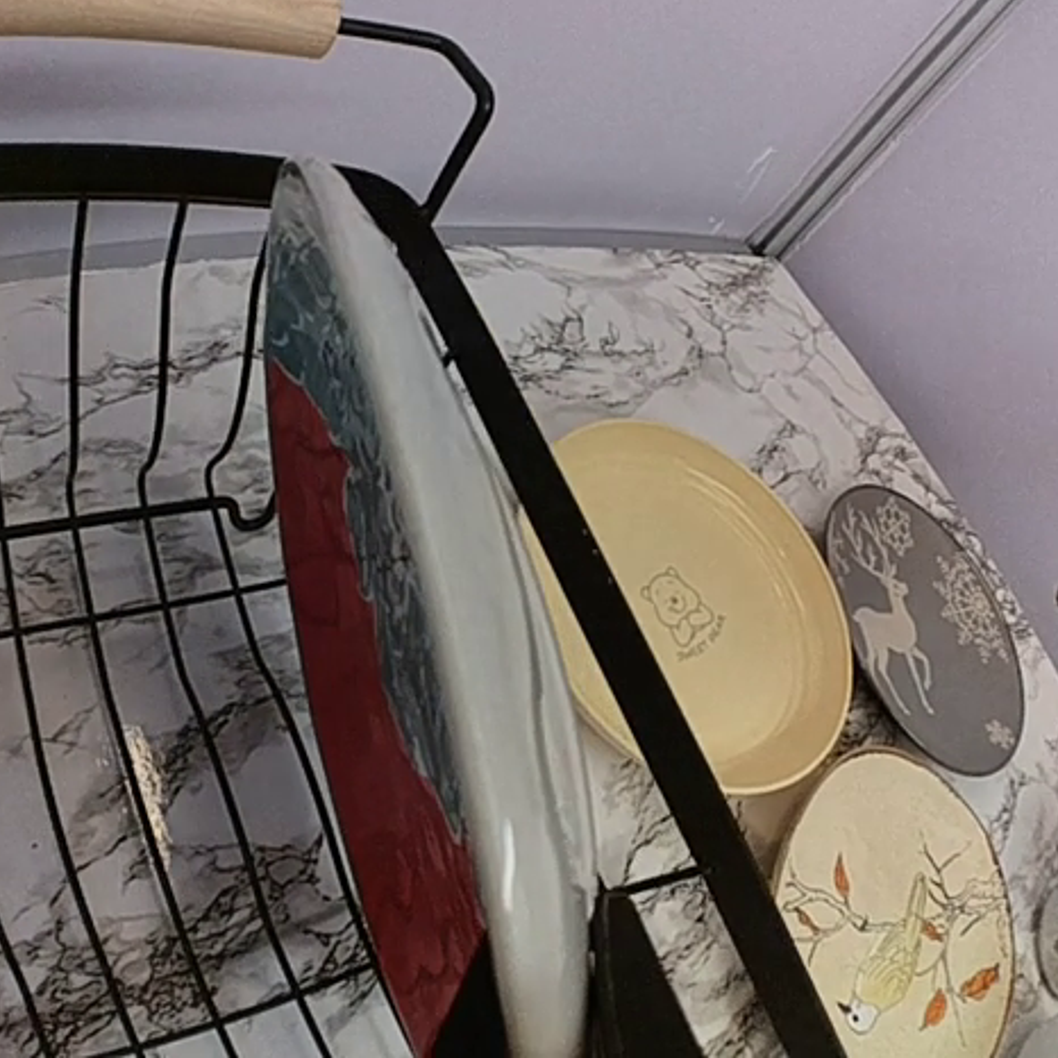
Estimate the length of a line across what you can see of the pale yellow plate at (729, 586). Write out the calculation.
True span ≈ 19.5 cm
Edges: (646, 422), (816, 763)
Span in the image = √((816 − 646)² + (763 − 422)²) = 381 px
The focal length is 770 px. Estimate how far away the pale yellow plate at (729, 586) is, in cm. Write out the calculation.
Distance from the camera = focal length × true span / span in the image = 770 × 19.5 / 381 = 39.4 cm
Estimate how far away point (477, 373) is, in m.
0.177
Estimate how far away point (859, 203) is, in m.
0.659
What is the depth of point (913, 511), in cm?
52.9
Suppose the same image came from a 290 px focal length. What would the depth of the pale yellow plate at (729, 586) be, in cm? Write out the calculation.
Distance from the camera = focal length × true span / span in the image = 290 × 19.5 / 381 = 14.8 cm
